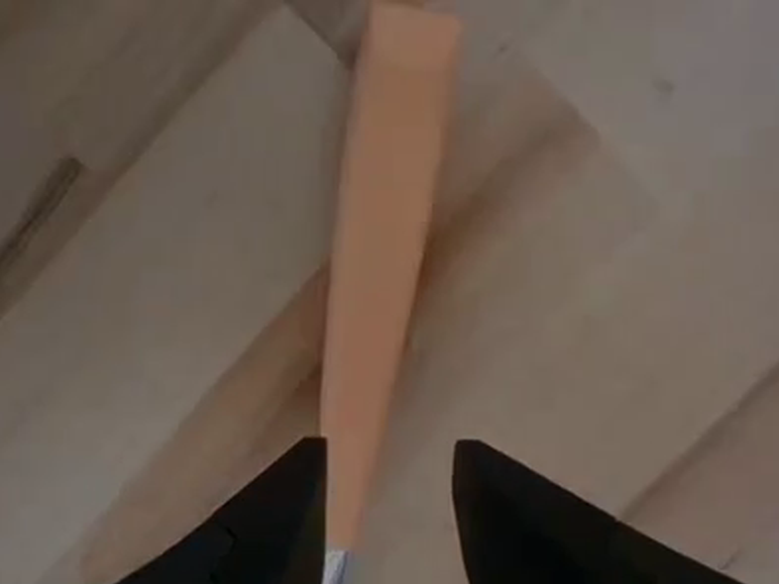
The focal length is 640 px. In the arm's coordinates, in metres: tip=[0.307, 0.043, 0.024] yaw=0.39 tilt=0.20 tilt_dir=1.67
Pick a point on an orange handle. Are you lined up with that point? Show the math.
Orange handle: at (377, 280)
Going straight down, the gripper lands at: (382, 433)
Gap right in the picture: about -0.002 m
Gap up in the picture: about 0.033 m
Picture right, in the arm's axes = (cos(yaw), sin(yaw)) = (cos(0.39), sin(0.39)) = (0.925, 0.380)
Picture up, in the arm's axes = (-sin(yaw), cos(yaw)) = (-0.380, 0.925)
Move = gap right * picture right + gap up * picture up = -0.002 * (0.925, 0.380) + 0.033 * (-0.380, 0.925) = (-0.014, 0.030) m
New position = tip + move = (0.307, 0.043) + (-0.014, 0.030) = (0.293, 0.073) m
Length of the move = sqrt((-0.014)^2 + 0.030^2) = 0.033 m
Lined up (within 0.02 m)? 0.033 >= 0.02, so no
